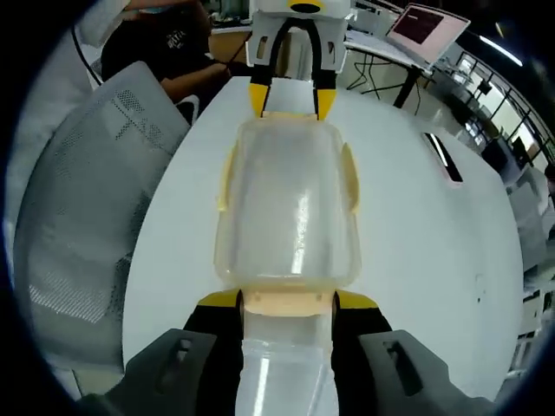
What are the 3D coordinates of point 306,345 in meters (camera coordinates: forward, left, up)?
(0.154, -0.023, -0.141)

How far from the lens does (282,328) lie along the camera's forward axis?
162 mm

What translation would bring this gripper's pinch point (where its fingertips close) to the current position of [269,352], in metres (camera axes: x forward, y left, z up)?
(0.021, 0.027, -0.091)

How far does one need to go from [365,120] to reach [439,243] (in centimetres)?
27.9

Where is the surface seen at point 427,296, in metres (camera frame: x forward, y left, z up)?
(0.179, -0.203, -0.122)

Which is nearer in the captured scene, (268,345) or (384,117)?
(268,345)

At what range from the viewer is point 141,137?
0.204 meters

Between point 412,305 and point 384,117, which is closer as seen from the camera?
point 412,305

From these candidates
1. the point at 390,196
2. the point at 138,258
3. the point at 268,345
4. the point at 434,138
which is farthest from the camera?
the point at 434,138

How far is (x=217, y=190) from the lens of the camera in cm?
22.4

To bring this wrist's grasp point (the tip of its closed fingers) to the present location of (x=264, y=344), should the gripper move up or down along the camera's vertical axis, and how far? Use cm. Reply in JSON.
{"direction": "down", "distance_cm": 8.2}

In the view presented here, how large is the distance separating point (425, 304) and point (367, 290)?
108 mm

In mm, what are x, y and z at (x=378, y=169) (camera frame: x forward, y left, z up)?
(263, -152, 67)

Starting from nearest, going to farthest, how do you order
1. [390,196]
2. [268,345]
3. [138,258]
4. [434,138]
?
[268,345]
[138,258]
[390,196]
[434,138]

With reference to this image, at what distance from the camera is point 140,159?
0.697 feet

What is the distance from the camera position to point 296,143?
0.199 metres

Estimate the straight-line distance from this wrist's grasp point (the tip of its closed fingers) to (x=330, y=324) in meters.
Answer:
0.086

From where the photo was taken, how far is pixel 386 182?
0.254 m

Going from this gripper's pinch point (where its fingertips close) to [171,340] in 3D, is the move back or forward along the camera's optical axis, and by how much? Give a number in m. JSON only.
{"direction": "back", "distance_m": 0.080}

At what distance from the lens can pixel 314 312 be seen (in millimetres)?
115

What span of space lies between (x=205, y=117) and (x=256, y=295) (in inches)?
12.63

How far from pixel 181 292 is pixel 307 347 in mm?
148

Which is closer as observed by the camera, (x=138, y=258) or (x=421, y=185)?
(x=138, y=258)

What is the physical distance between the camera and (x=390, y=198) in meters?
0.241

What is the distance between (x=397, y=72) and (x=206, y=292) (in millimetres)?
2421

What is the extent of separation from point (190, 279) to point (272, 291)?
0.386 ft

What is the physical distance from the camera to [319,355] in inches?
5.87
